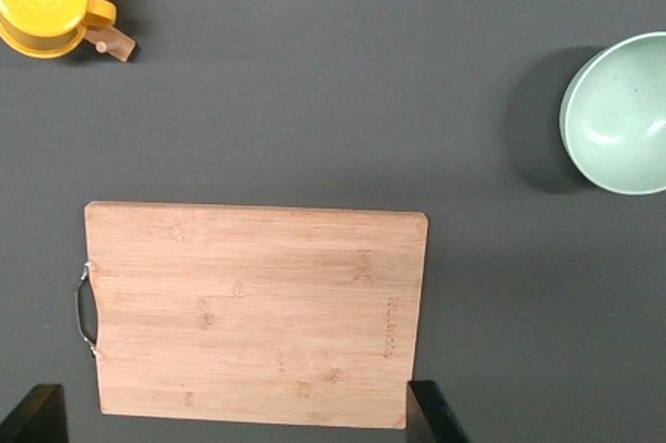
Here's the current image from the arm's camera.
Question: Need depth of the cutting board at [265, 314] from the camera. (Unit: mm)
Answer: Around 586 mm.

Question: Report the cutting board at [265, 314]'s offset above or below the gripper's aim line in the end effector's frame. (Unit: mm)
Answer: 90 mm down.

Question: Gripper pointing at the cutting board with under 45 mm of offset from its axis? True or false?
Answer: False

